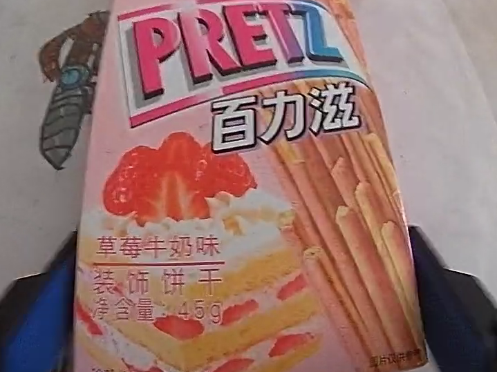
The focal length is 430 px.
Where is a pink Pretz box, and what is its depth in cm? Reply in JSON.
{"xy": [244, 257], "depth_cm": 9.4}
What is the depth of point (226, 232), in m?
0.097
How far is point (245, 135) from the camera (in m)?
0.110
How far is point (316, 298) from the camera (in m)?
0.089
